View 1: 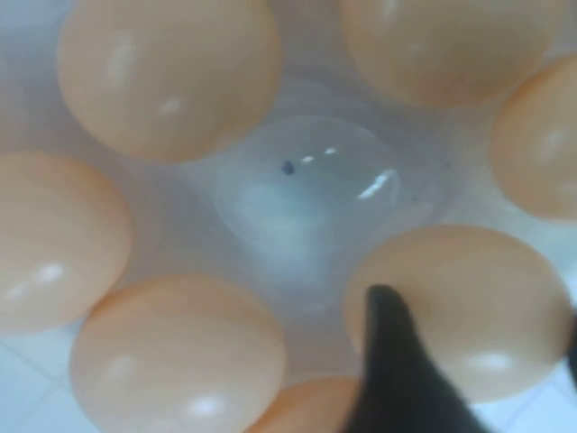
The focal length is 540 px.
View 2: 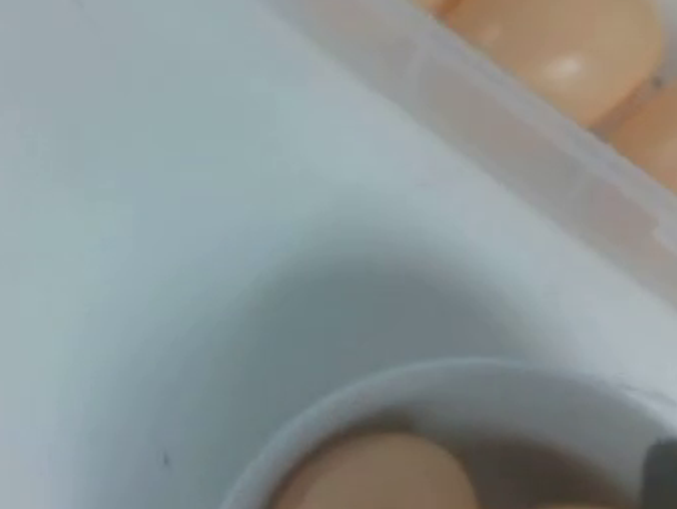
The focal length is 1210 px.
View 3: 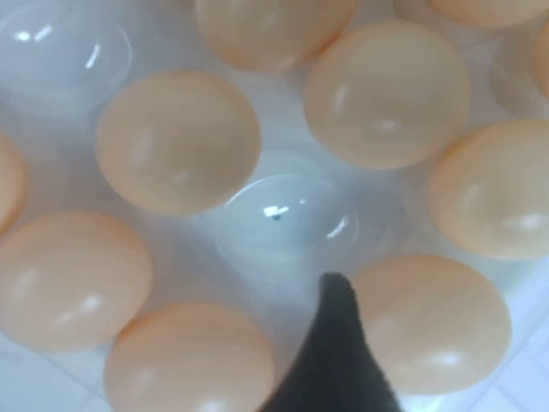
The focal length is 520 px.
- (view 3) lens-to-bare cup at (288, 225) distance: 18.5 centimetres
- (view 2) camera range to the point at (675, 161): 27.7 centimetres
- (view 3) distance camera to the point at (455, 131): 15.0 centimetres
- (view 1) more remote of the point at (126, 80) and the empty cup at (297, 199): The empty cup at (297, 199)
